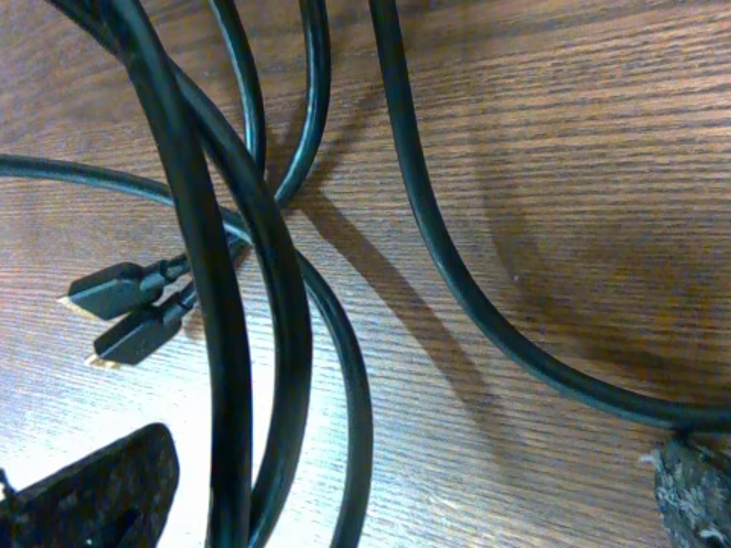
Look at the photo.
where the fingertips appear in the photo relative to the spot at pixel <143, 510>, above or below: above
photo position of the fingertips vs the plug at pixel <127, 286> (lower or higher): lower
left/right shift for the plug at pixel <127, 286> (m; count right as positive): -0.088
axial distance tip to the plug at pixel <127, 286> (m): 0.059
